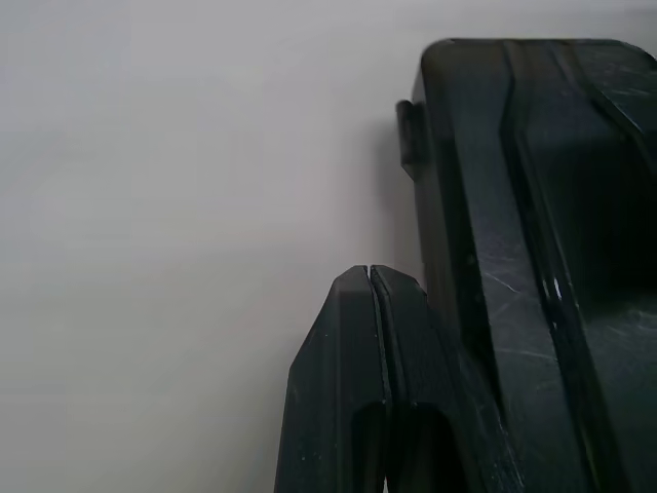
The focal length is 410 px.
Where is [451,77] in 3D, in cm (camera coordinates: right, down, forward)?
(3.7, -5.1, 12.0)

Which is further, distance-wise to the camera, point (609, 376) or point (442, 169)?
point (442, 169)

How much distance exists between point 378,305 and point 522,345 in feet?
0.10

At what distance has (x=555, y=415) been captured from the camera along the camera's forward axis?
75mm

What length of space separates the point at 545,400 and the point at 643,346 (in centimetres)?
2.5

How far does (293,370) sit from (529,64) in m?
0.12

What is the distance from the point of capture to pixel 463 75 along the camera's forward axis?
0.12 meters

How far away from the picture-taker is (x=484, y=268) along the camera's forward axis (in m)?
0.09

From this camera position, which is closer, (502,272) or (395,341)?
(395,341)

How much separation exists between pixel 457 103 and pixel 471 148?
0.68 inches

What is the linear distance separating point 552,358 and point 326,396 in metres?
0.05

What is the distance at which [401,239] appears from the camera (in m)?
0.13

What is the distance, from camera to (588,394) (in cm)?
7.7

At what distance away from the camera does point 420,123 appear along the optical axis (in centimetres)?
12.3

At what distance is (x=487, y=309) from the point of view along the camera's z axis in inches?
3.28

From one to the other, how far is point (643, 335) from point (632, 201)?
0.04 metres

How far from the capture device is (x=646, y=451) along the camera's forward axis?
0.237 feet

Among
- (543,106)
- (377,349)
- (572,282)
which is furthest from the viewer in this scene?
(543,106)

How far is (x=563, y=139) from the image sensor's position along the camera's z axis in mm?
108

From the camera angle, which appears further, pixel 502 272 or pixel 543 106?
pixel 543 106

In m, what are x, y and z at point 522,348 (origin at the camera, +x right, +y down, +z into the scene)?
(0.039, 0.020, 0.080)

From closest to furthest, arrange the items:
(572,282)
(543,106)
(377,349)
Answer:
(377,349), (572,282), (543,106)

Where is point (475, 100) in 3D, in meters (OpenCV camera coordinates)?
(0.043, -0.043, 0.116)
